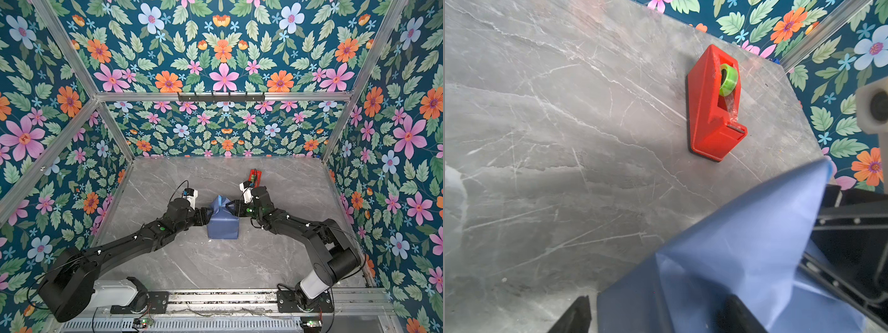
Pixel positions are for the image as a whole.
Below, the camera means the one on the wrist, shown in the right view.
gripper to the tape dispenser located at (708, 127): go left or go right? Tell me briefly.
Easy: right.
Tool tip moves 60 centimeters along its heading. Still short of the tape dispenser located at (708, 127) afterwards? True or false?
false
